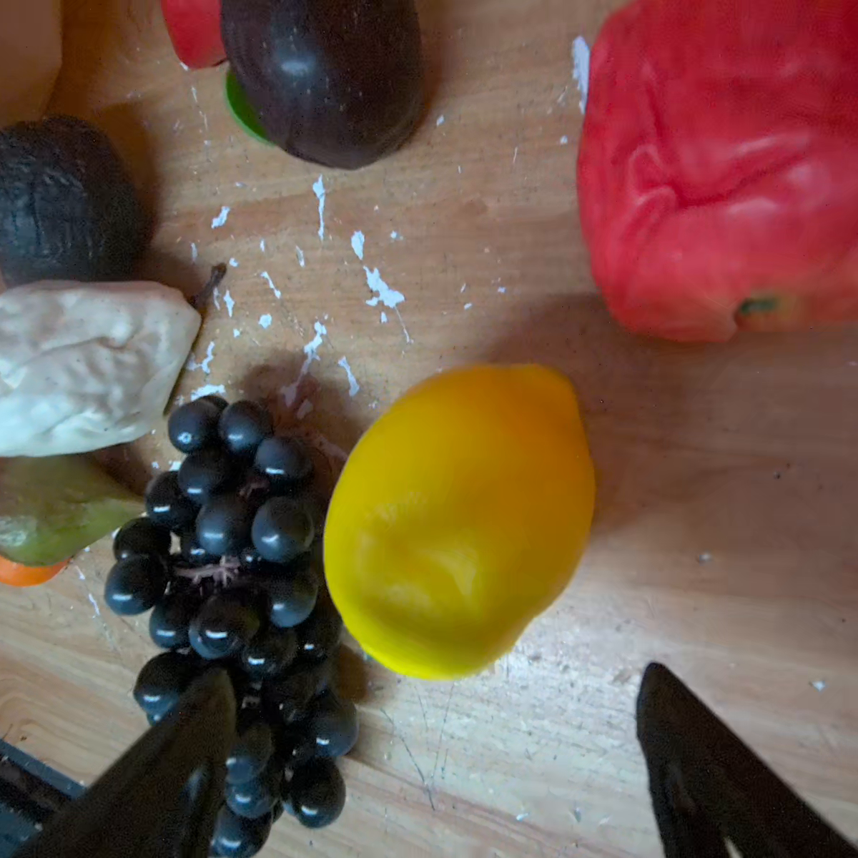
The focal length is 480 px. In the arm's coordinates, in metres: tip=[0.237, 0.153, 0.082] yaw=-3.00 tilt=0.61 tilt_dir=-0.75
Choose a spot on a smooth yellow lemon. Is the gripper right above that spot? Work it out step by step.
Smooth yellow lemon: pixel (458, 520)
Going straight down, the gripper lands at: (474, 651)
Offset right in the picture ≈ -0.002 m
Offset up in the picture ≈ 0.029 m
Picture right, in the arm's axes = (cos(yaw), sin(yaw)) = (cos(-3.00), sin(-3.00)) = (-0.990, -0.141)
Picture up, in the arm's axes = (-sin(yaw), cos(yaw)) = (0.141, -0.990)
Move = offset right × picture right + offset up × picture up = -0.002 × (-0.990, -0.141) + 0.029 × (0.141, -0.990) = (0.006, -0.028) m
Target = tip + move = (0.237, 0.153) + (0.006, -0.028) = (0.243, 0.125) m
Distance to move = √(0.006² + (-0.028)²) = 0.029 m
Lined up (within 0.02 m)? 0.029 ≥ 0.02, so no
